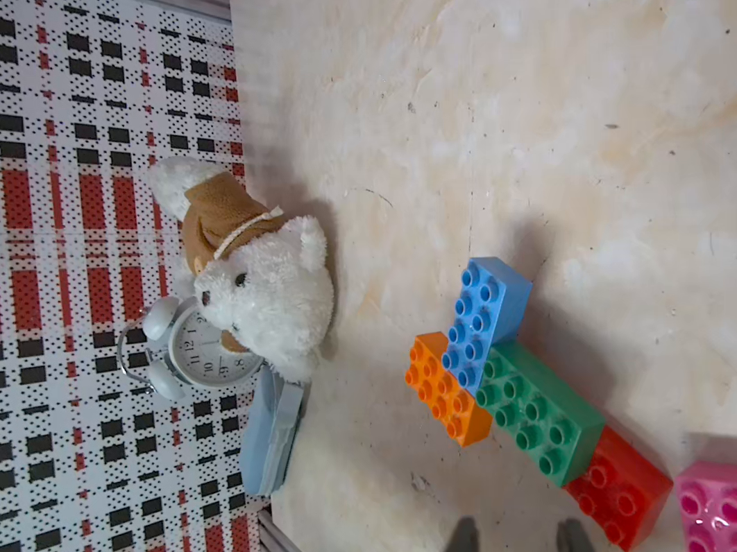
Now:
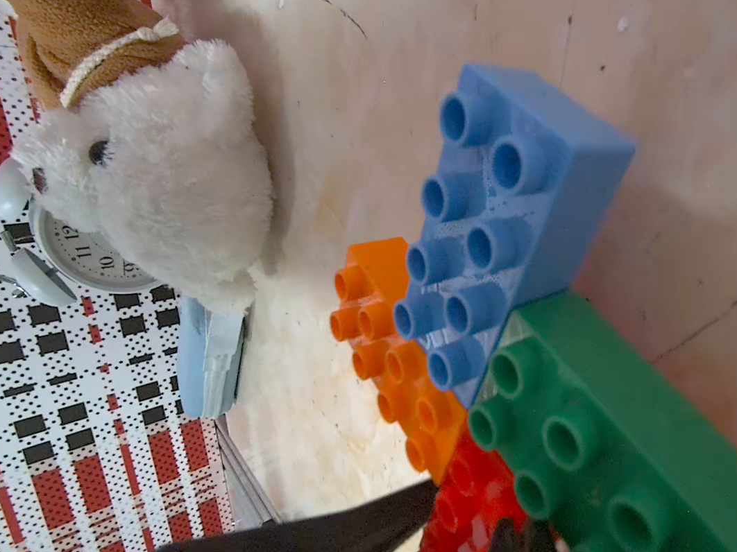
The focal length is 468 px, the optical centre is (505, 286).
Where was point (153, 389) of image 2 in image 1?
[213, 486]
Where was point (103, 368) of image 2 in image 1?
[179, 467]
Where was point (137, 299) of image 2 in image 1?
[209, 409]
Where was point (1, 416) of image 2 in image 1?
[101, 506]
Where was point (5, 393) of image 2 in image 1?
[107, 487]
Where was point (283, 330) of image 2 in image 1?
[333, 394]
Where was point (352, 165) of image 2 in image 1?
[384, 270]
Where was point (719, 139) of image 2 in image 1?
[518, 228]
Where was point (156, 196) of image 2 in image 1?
[272, 300]
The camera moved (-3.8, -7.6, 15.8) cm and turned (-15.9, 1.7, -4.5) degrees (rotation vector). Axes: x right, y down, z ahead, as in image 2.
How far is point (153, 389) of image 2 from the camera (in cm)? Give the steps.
In image 1: (213, 486)
Lens distortion: small, but non-square pixels can throw off triangulation
Depth ≈ 58.6 cm
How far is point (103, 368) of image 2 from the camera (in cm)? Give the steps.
In image 1: (179, 467)
Lens distortion: small, but non-square pixels can throw off triangulation
Depth ≈ 54.6 cm
